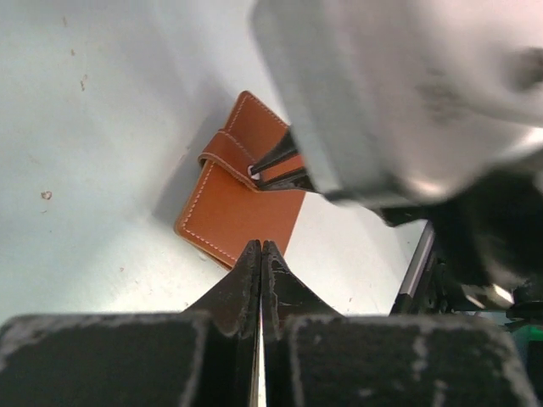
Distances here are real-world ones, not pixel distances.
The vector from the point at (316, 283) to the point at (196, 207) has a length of 5.1 inches.
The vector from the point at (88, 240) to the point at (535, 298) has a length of 14.5 inches.
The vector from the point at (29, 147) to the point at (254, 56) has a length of 6.6 inches.
